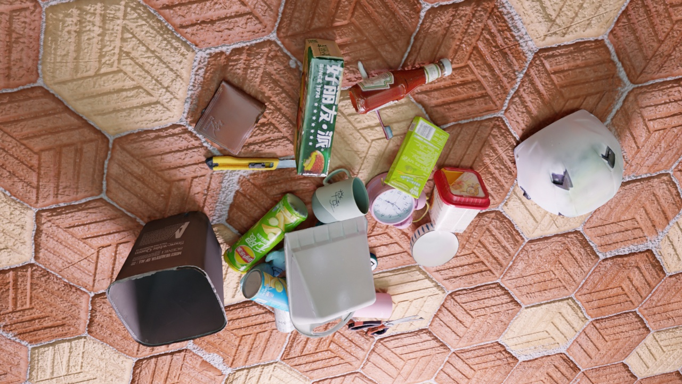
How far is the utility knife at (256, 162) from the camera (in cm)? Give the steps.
Edges: (205, 162), (295, 162)
Physical size across the view ≈ 19.1 cm
Apparent size = 295 - 205 = 90 px
Focal length ≈ 490 px
Distance = focal length × physical size / apparent size = 490 × 19.1 / 90 = 104.0 cm
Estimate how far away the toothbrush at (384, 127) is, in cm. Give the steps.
Edges: (358, 60), (390, 139)
Physical size across the view ≈ 17.3 cm
Apparent size = √((390 - 358)² + (139 - 60)²) = 85 px
Distance = focal length × physical size / apparent size = 490 × 17.3 / 85 = 99.7 cm
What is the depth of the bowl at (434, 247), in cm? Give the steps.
Edges: (410, 244), (459, 244)
Physical size across the view ≈ 11.8 cm
Apparent size = 459 - 410 = 49 px
Distance = focal length × physical size / apparent size = 490 × 11.8 / 49 = 118.0 cm
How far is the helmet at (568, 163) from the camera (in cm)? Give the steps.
Edges: (523, 194), (617, 140)
Physical size across the view ≈ 24.2 cm
Apparent size = √((617 - 523)² + (194 - 140)²) = 108 px
Distance = focal length × physical size / apparent size = 490 × 24.2 / 108 = 109.8 cm
